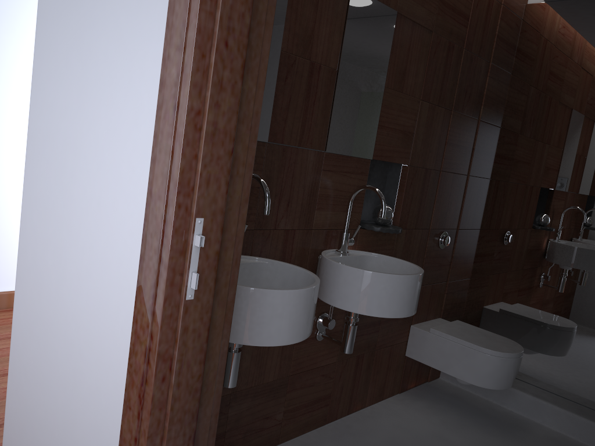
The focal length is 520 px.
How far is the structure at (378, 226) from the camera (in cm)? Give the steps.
Opposite edges: (360, 223), (401, 231)
Actual size: about 19.9 cm
Size in pixels = sqrt((401 - 360)^2 + (231 - 223)^2) = 42 px
Distance = focal length * actual size / size in pixels = 520 * 19.9 / 42 = 246.4 cm
